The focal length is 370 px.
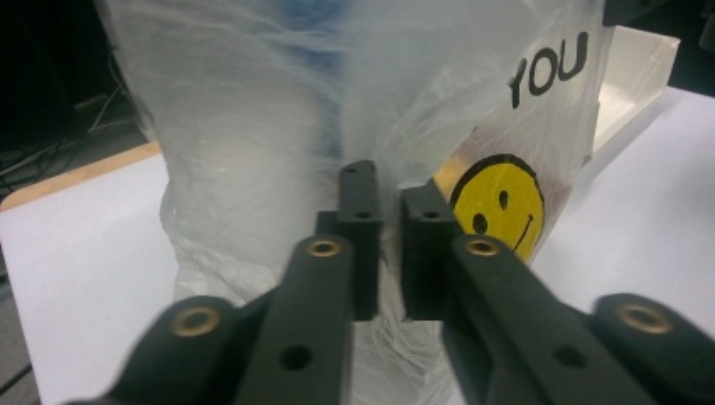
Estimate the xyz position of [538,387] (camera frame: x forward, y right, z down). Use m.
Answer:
(0.046, 0.023, 0.023)

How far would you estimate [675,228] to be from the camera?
333 millimetres

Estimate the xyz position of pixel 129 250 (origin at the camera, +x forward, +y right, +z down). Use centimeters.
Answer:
(30.4, -19.1, 4.0)

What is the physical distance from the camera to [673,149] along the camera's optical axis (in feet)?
1.41

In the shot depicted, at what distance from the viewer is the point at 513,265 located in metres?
0.07

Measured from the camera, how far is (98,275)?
28.4 cm

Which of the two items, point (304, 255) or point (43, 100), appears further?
point (43, 100)

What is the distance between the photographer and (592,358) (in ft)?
0.16

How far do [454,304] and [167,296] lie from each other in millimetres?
260

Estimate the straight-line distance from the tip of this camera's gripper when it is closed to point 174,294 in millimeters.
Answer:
219

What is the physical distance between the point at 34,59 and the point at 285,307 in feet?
6.00

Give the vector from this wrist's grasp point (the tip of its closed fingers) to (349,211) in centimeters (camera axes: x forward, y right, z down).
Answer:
(-2.3, -1.2, 0.0)

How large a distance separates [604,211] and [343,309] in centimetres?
37.9

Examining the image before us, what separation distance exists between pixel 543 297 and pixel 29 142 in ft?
6.38

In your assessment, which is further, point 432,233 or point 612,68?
point 612,68

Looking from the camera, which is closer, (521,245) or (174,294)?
(521,245)

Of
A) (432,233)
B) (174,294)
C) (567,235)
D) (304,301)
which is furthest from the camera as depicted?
(567,235)

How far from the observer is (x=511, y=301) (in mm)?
61

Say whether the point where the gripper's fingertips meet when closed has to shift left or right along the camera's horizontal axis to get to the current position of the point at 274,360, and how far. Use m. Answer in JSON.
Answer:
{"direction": "left", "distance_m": 0.022}

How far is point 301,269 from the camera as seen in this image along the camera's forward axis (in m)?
0.07

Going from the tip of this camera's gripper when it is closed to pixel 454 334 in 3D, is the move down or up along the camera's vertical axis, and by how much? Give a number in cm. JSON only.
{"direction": "down", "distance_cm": 2.6}

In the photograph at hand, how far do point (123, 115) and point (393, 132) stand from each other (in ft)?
6.66

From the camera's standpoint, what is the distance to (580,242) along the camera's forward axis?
32.2 cm

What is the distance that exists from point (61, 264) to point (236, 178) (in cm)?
23.3

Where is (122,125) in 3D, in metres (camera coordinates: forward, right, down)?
(1.721, -1.113, -0.367)

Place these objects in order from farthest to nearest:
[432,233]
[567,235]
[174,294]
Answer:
[567,235] > [174,294] > [432,233]

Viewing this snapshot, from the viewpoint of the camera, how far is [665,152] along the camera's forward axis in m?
0.42
